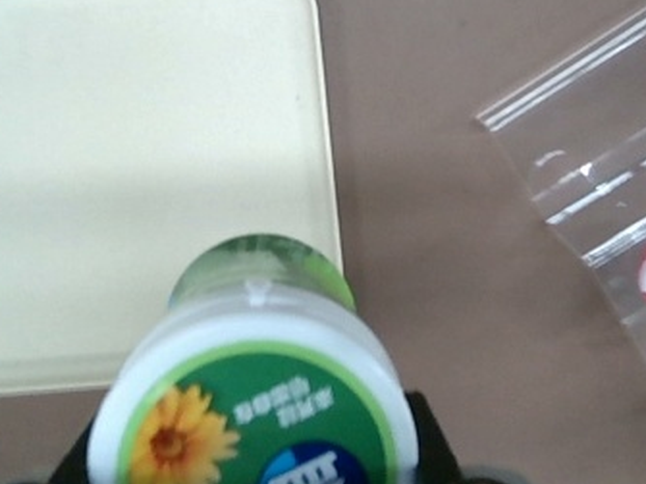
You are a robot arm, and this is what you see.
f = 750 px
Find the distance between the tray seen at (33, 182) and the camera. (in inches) 18.9 inches
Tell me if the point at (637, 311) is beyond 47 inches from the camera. No
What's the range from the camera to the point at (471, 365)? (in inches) 20.0 inches
